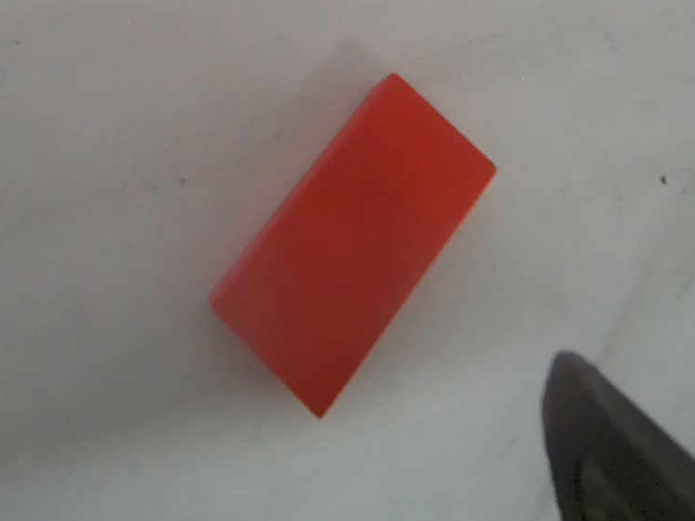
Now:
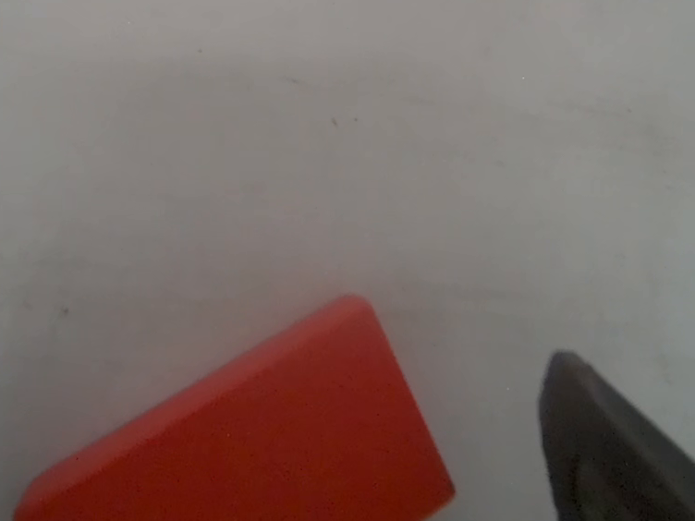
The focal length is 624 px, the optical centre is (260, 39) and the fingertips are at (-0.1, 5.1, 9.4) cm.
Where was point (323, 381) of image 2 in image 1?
[383, 136]
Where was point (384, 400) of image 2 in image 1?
[428, 134]
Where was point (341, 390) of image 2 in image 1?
[397, 136]
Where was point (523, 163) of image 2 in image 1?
out of view
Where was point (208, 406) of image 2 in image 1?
[310, 185]
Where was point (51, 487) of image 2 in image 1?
[225, 279]
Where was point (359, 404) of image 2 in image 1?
[413, 139]
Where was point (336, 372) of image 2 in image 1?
[388, 131]
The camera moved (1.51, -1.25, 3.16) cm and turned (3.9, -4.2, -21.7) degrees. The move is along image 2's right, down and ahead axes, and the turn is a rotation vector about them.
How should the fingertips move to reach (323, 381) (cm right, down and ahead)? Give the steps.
Same point in image 1: (383, 136)
Lens distortion: small, but non-square pixels can throw off triangulation
Depth by eye ~ 9.9 cm
Right of the camera ~ 1.0 cm
Down from the camera ~ 5.1 cm
Offset = (right, down, depth) - fingertips = (1.0, 5.1, 9.9) - (-0.1, 5.1, 9.4) = (1.1, 0.0, 0.5) cm
Would the fingertips close on that exact spot? yes
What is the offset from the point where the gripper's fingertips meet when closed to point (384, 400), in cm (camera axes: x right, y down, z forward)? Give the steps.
Same point in image 1: (428, 134)
Lens distortion: small, but non-square pixels can throw off triangulation
Depth by eye ~ 9.9 cm
Right of the camera ~ 2.0 cm
Down from the camera ~ 5.4 cm
Offset = (right, down, depth) - fingertips = (2.0, 5.4, 9.9) - (-0.1, 5.1, 9.4) = (2.1, 0.3, 0.5) cm
Would the fingertips close on that exact spot? maybe
